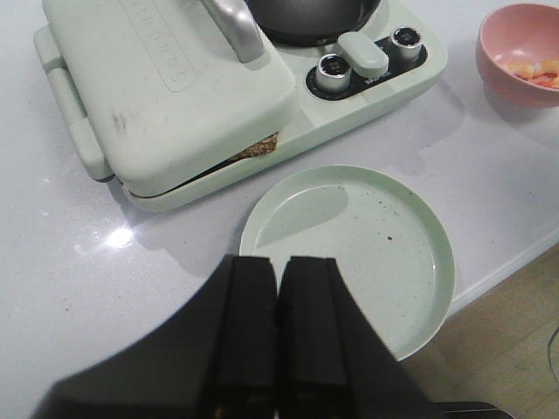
Find the distance between the surface at x=32, y=341 and the surface at x=539, y=393.
(1) 59 cm
(2) 117 cm
(3) 164 cm
(4) 83 cm
(2) 117 cm
Give me the range from the camera to the surface at x=539, y=393.
(1) 37 cm
(2) 63 cm
(3) 106 cm
(3) 106 cm
Compare the depth of the surface at x=286, y=349 and the surface at x=233, y=127. Which is farther?
(1) the surface at x=233, y=127
(2) the surface at x=286, y=349
(1) the surface at x=233, y=127
The surface at x=161, y=163 — depth?
(1) 16 cm
(2) 33 cm
(2) 33 cm
What's the camera's distance to the surface at x=115, y=225?
(1) 41 cm
(2) 24 cm
(3) 68 cm
(4) 15 cm
(1) 41 cm
If I'm looking through this camera, how far away is the surface at x=32, y=341?
(1) 19 cm
(2) 35 cm
(2) 35 cm
What's the range from the camera to the surface at x=150, y=96?
(1) 72 cm
(2) 35 cm
(2) 35 cm
I'd like to know the distance between the surface at x=150, y=96 and the surface at x=286, y=349.
(1) 31 cm
(2) 21 cm
(3) 45 cm
(1) 31 cm
